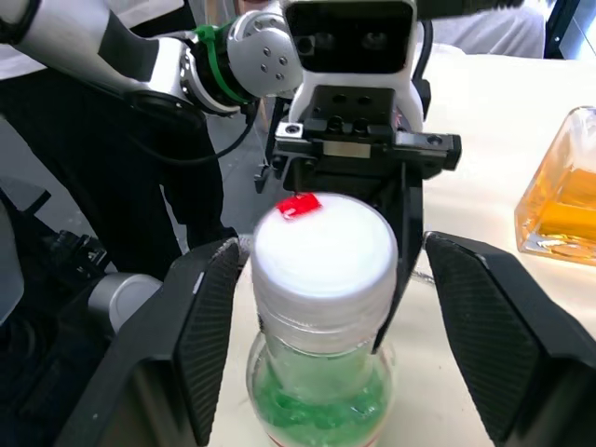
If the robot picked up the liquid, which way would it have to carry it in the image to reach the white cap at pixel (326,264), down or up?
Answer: Up.
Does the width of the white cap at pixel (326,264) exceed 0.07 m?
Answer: No.
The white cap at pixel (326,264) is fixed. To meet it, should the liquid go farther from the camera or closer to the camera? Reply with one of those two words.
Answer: Closer.
